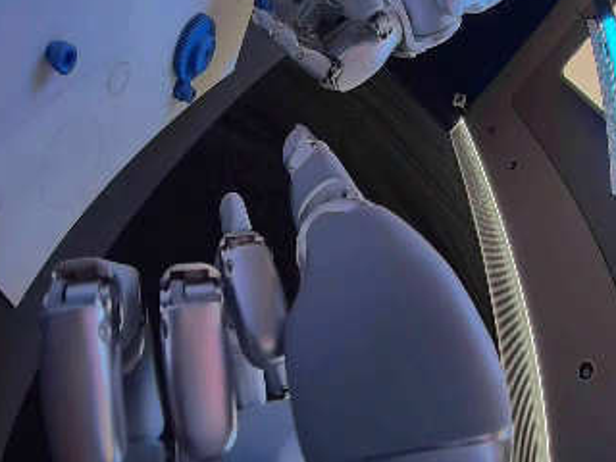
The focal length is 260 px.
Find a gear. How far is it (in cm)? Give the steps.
Location: (195, 47)
Edges: (173, 96), (209, 17)
Size in pixels = √((209 - 173)² + (96 - 17)²) = 87 px
True size ≈ 7.8 cm
Distance = focal length × true size / size in pixels = 260 × 7.8 / 87 = 23.3 cm
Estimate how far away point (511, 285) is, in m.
1.621
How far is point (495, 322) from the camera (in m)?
1.611
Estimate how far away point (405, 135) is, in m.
1.809
